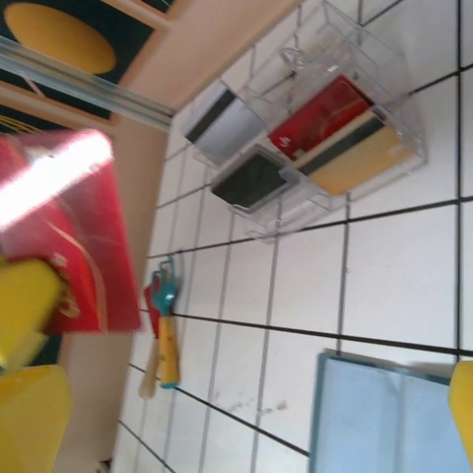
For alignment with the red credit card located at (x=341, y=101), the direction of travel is right.
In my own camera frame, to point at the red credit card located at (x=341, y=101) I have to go up.
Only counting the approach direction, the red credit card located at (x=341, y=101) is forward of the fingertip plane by 23.5 centimeters.
